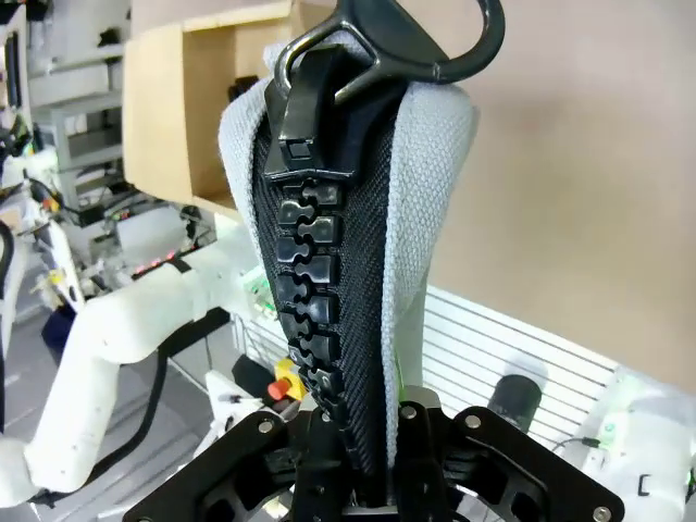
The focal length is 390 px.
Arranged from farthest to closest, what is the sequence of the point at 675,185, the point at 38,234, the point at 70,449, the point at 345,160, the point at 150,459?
the point at 150,459 > the point at 38,234 > the point at 70,449 > the point at 675,185 > the point at 345,160

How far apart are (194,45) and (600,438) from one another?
78.2cm

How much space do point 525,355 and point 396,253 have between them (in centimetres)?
55.3

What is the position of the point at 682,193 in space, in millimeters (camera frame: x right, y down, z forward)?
(279, -64, 241)

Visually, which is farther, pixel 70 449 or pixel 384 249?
pixel 70 449

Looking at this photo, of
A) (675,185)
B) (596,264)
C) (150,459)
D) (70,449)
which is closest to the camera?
(675,185)

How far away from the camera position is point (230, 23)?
1.130ft

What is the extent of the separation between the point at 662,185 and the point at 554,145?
104mm

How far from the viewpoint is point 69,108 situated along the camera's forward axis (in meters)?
1.623

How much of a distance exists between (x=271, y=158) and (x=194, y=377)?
12.639 feet

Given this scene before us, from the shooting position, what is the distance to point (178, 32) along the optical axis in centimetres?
38.6

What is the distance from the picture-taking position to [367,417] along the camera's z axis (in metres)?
0.085

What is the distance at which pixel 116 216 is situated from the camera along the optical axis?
7.007ft

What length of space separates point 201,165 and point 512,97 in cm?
38.1

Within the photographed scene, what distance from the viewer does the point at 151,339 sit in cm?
57.2

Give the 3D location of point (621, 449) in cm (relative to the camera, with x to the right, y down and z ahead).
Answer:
(37.2, 24.6, 40.7)

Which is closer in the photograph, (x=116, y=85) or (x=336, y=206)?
(x=336, y=206)

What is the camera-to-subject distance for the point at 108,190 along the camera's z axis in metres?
2.106

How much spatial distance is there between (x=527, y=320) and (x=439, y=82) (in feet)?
1.164

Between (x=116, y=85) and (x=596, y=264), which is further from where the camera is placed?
(x=116, y=85)

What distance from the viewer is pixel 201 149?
0.474 meters

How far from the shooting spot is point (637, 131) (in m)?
0.248

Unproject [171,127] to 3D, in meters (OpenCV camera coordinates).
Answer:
(-0.231, -0.185, 0.460)
